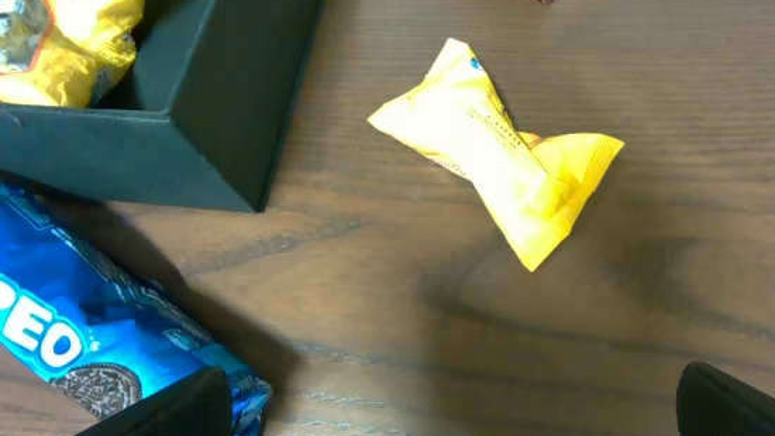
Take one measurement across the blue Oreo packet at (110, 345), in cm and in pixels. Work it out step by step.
Actual size: about 4.9 cm
Edge pixels: (73, 395), (153, 289)
Apparent size = sqrt((153 - 73)^2 + (395 - 289)^2) = 133 px
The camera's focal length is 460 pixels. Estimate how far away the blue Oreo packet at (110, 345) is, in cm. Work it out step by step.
Distance from the camera = focal length * actual size / apparent size = 460 * 4.9 / 133 = 16.9 cm
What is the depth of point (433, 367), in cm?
19.6
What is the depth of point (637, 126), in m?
0.241
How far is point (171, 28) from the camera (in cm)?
27.2
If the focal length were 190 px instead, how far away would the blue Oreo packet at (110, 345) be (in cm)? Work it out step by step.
Distance from the camera = focal length * actual size / apparent size = 190 * 4.9 / 133 = 7.0 cm
